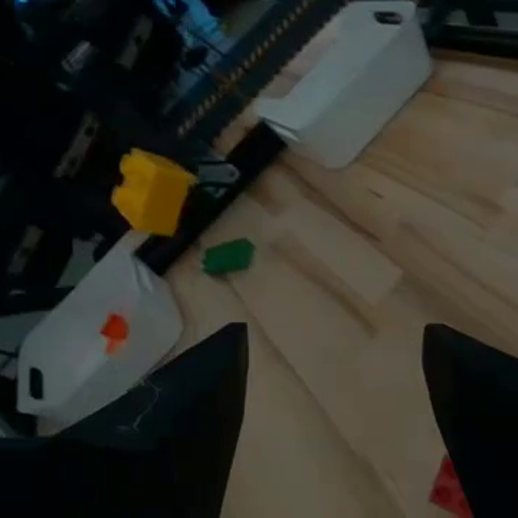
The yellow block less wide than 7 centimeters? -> yes
